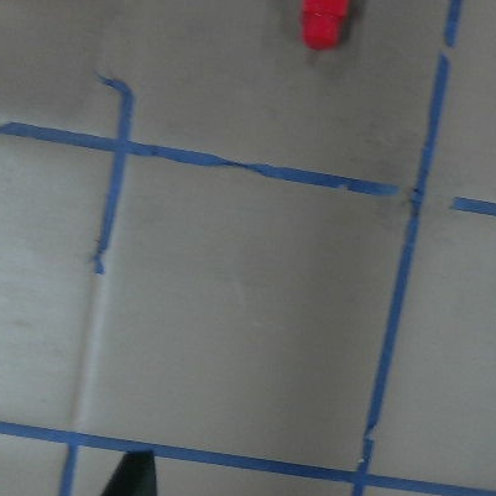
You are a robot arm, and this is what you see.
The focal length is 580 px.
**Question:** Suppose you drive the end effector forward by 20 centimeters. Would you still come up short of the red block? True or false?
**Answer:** True

